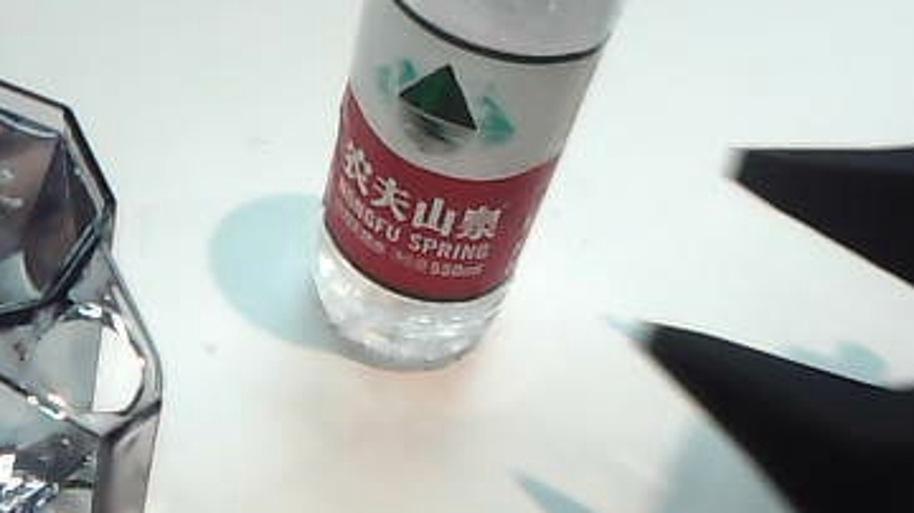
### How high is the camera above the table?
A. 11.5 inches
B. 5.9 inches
A

